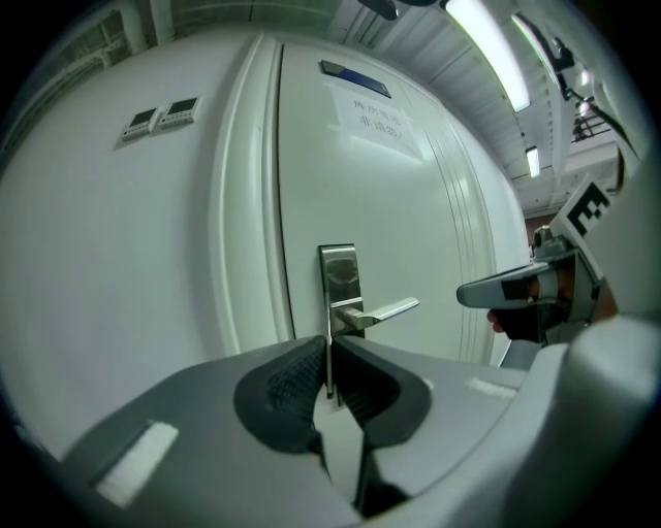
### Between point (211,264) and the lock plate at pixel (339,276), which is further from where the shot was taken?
The lock plate at pixel (339,276) sits farther back.

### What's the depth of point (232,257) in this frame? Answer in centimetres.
That's 20 cm.

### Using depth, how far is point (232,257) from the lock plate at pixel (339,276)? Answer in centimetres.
Around 17 cm.

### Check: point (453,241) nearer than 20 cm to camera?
No

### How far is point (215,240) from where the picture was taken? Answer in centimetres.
Approximately 19 cm.

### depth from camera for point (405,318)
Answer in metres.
Somewhere near 0.33 m.

